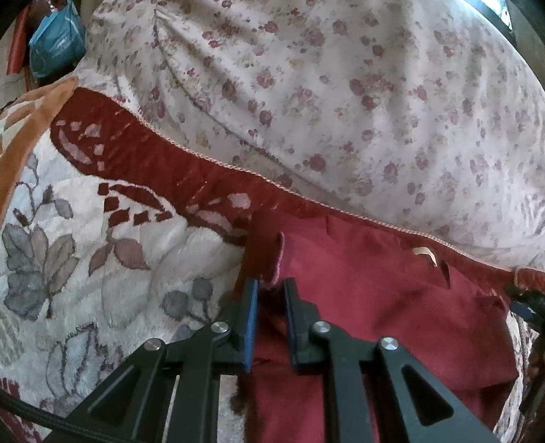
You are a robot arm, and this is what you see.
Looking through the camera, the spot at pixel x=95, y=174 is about 0.218 m away.
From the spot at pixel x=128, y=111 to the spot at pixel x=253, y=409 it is 0.406 m.
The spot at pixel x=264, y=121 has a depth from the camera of 0.285 m.
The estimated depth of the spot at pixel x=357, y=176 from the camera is 0.296 m.
